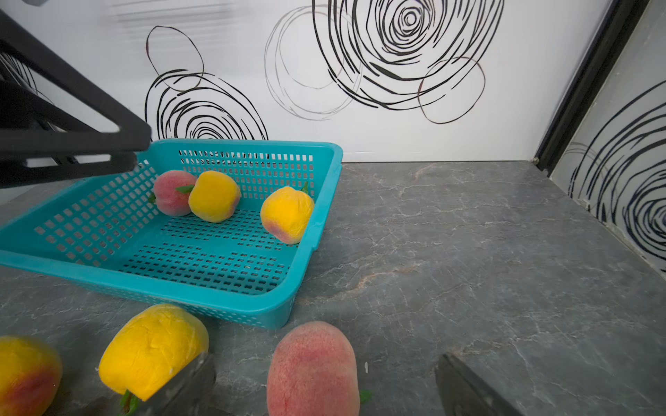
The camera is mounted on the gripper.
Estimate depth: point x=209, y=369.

0.088 meters.

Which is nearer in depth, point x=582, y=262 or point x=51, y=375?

Point x=51, y=375.

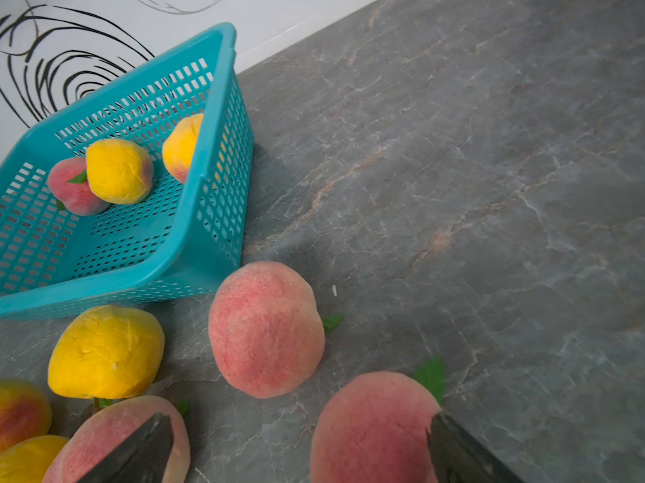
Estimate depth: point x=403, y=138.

0.263 meters.

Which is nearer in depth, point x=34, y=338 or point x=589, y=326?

Point x=589, y=326.

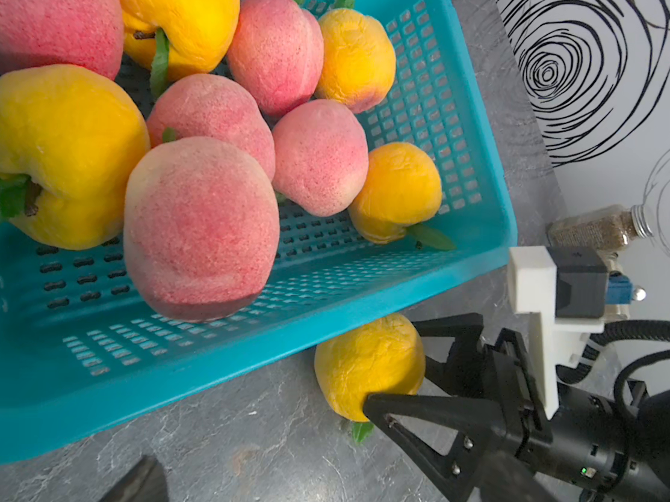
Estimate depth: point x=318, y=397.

0.302 meters.

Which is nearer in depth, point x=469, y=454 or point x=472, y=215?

Point x=469, y=454.

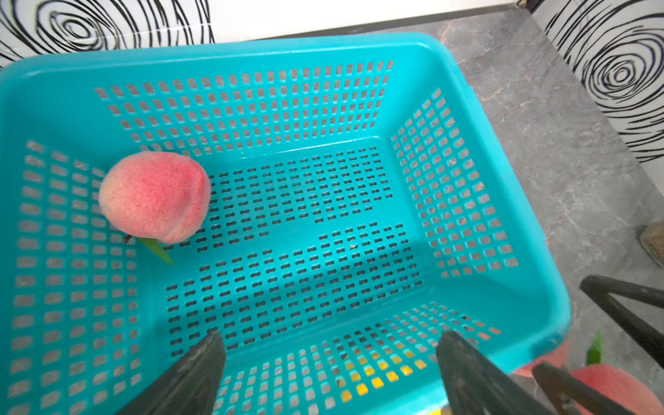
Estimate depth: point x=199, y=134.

0.225 meters.

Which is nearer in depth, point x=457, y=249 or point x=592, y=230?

Point x=457, y=249.

